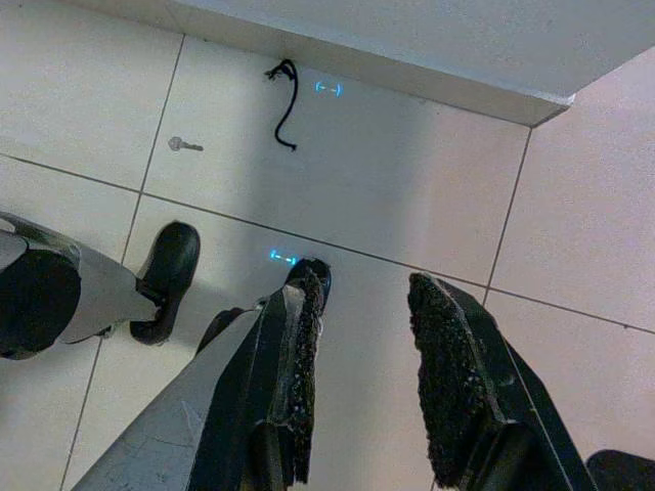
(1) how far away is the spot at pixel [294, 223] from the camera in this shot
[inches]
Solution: The depth is 25.8 inches.
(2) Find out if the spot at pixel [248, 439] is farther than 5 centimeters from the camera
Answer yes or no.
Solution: Yes.
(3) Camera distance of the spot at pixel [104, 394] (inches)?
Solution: 26.1 inches or so.
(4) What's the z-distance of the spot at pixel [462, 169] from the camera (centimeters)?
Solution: It's roughly 65.7 centimeters from the lens.
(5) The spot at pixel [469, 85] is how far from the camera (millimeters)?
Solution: Maybe 588 millimeters.
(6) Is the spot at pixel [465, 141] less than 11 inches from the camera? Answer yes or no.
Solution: No.
